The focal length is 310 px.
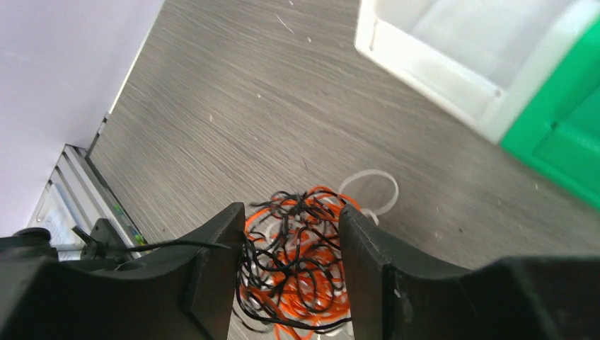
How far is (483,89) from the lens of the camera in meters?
0.17

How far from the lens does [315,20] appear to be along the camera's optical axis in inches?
11.55

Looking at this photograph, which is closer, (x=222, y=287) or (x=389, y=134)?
(x=222, y=287)

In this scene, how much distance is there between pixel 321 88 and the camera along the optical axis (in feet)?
0.90

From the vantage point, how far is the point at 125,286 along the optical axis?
0.150 feet

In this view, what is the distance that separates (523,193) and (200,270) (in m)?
0.19

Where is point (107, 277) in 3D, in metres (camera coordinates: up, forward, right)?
(-0.014, 0.042, -0.026)

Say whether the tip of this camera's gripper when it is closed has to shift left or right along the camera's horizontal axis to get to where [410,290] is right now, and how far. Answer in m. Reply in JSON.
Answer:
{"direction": "right", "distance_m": 0.024}

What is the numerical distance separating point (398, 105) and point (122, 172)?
37.8 cm

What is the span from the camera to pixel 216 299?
0.318 ft

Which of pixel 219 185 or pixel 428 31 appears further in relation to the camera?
pixel 219 185

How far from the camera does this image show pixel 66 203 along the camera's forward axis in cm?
49.3

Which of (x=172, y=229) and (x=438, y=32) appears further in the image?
(x=172, y=229)

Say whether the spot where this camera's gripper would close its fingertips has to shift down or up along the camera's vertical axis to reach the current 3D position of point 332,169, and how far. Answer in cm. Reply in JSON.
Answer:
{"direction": "up", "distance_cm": 2.1}

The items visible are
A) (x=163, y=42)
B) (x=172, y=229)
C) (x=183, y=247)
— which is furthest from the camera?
(x=163, y=42)

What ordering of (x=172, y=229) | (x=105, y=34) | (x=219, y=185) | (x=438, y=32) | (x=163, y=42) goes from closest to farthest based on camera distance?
(x=438, y=32) → (x=219, y=185) → (x=172, y=229) → (x=163, y=42) → (x=105, y=34)

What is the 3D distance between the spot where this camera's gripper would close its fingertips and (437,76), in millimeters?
123

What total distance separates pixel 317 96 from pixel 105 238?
33.6 centimetres

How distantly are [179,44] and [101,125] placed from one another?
230 mm

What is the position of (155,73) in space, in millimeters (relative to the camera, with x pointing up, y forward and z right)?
(142, 430, -199)

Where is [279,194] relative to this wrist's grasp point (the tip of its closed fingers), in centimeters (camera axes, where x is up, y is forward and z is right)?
(-0.1, 12.7, -1.2)

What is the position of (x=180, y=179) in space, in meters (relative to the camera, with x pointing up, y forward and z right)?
(-0.007, 0.357, -0.136)

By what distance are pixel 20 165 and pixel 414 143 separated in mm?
619

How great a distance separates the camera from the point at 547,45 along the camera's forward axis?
12.9 centimetres

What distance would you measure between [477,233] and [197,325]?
181 mm

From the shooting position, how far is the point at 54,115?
508 mm

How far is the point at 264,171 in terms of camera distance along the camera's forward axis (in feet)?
0.96
